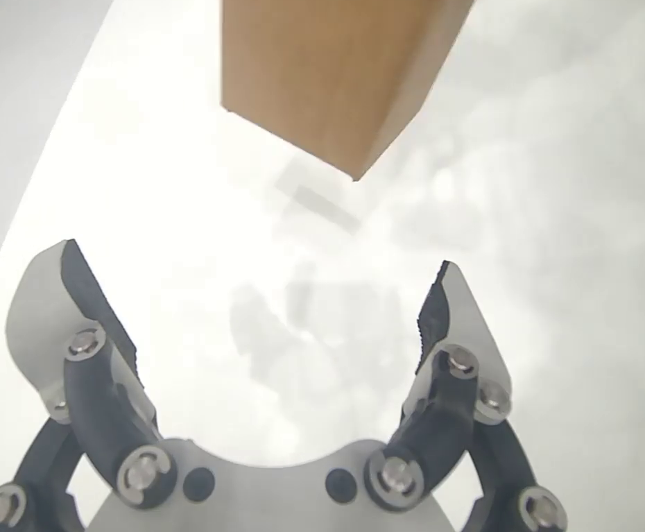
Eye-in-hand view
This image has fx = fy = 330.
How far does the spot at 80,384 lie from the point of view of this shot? 6.6 cm
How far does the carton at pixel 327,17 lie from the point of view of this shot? 10.1 cm
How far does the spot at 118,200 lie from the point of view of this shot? 27.2 cm
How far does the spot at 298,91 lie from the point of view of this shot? 12.4 cm
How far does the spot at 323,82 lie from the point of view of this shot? 11.7 cm
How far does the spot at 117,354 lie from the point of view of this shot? 7.7 cm
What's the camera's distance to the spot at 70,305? 7.9 cm
